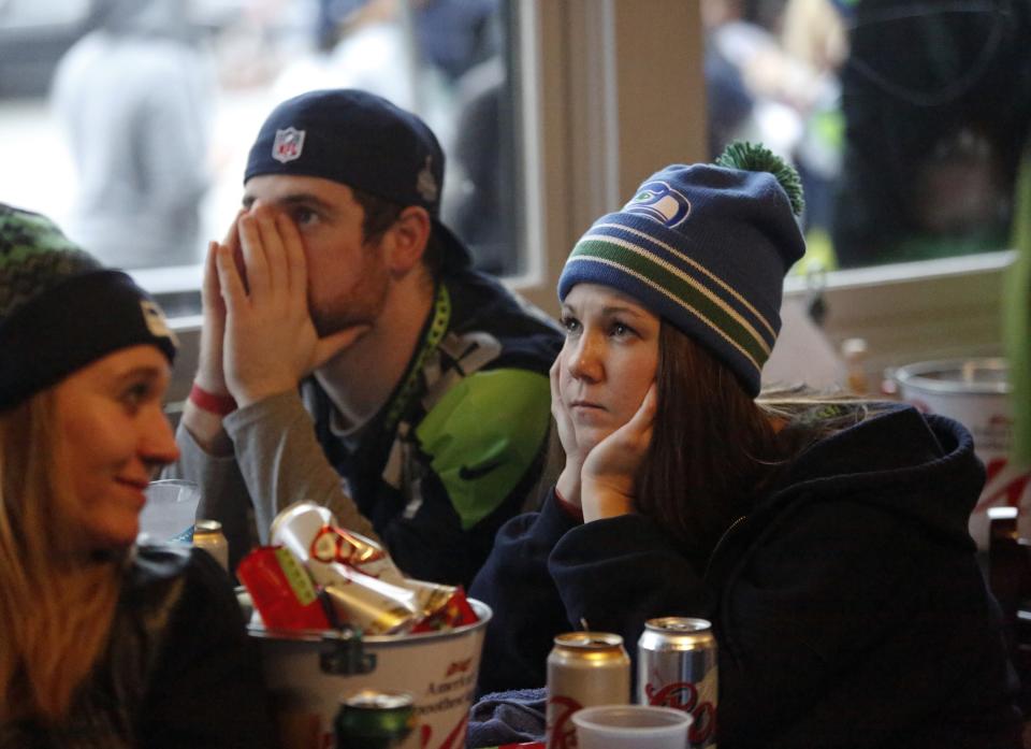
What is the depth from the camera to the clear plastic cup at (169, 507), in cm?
651.2
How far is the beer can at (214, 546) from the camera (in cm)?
638.0
